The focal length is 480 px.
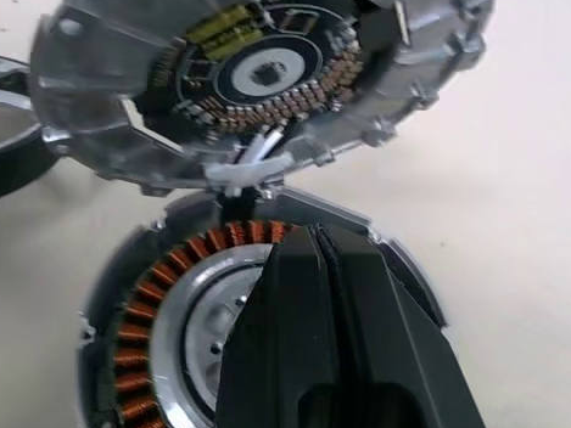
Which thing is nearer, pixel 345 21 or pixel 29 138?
pixel 345 21

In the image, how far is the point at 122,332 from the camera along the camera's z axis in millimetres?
117

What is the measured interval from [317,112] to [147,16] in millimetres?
58

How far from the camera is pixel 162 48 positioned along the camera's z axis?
0.251 ft

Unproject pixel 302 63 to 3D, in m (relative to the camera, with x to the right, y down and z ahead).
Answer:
(0.004, -0.032, 0.101)

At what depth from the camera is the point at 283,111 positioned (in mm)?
114

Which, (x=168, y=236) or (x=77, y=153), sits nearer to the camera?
(x=77, y=153)

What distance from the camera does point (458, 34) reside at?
9.8 centimetres

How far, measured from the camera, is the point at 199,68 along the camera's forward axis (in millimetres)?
92

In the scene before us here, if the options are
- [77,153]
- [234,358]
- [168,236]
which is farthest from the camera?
[168,236]

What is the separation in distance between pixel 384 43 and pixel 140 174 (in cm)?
6.2

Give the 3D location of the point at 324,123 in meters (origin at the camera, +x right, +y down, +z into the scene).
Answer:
(0.010, -0.023, 0.122)

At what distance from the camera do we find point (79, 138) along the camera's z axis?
9.0cm

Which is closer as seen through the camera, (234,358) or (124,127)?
(234,358)

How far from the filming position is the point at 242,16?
0.081 m

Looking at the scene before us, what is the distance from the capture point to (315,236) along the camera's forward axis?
0.088 m

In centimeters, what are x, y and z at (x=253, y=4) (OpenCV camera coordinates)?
(-0.5, -3.5, 7.9)

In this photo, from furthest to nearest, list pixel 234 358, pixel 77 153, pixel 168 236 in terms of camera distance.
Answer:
pixel 168 236, pixel 77 153, pixel 234 358

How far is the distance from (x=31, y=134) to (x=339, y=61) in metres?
0.092

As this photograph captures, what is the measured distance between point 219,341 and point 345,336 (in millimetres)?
61

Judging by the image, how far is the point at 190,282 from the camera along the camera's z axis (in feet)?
0.414

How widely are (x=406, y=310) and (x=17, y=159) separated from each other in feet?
0.377
